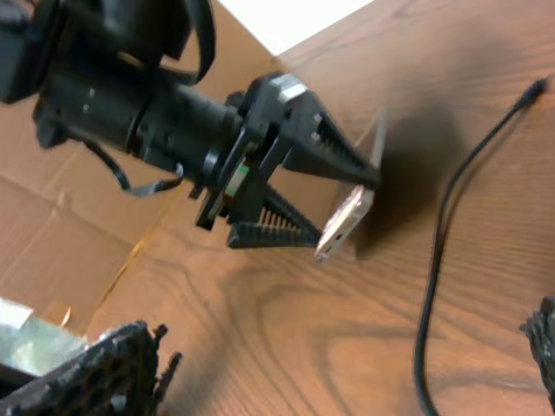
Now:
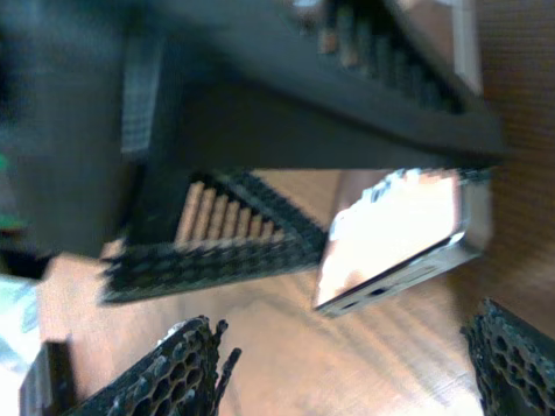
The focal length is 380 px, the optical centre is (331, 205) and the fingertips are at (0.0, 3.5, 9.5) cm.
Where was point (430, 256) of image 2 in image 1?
[353, 211]
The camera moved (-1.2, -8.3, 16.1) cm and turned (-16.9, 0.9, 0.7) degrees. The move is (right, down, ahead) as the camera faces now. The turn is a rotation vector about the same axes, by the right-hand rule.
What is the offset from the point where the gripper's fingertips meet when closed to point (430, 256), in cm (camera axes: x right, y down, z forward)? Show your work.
In image 1: (353, 211)
Lens distortion: small
Corrected for the turn = (353, 211) rotated by (16.9, -0.9, -0.7) degrees = (347, 96)
Parallax in y = 96 − 256 = -160 px
Pixels from centre = 96 − 205 = -109 px
Depth = (focal length × move down − pixels from centre × move ahead) / parallax = (380 × (-8.3) − (-109) × 16.1) / (-160) = (-3154 − (-1754.9)) / (-160) = -1399.1 / (-160) = 8.7 cm
Right of the camera = (x − centre x) × depth / focal length = (430 − 331) × 8.7 / 380 = 2.3 cm
Down from the camera = (y − centre y) × depth / focal length = (256 − 205) × 8.7 / 380 = 1.2 cm
From the fingertips = (right, down, depth) − fingertips = (2.3, 1.2, 8.7) − (0.0, 3.5, 9.5) = (2.3, -2.3, -0.8) cm
Would closing now pinch that exact spot? no
